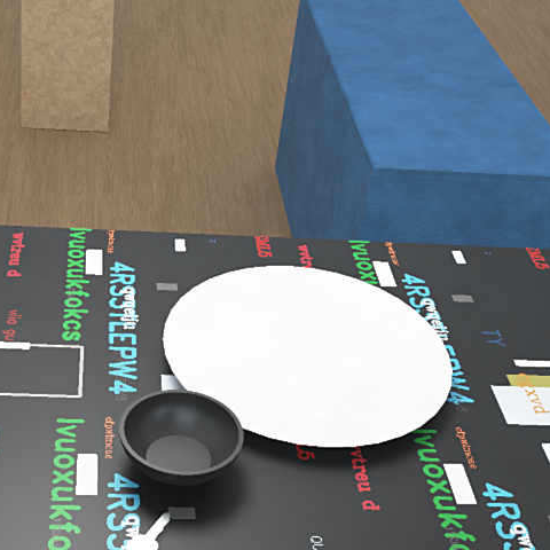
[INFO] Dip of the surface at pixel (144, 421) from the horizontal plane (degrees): 54
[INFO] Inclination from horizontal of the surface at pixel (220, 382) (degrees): 15
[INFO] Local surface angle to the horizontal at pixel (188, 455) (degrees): 0
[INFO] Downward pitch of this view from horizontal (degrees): 33
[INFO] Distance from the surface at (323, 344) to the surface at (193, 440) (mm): 177
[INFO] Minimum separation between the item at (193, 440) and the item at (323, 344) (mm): 10
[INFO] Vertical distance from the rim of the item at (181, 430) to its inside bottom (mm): 28
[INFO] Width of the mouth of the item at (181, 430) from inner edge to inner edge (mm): 84
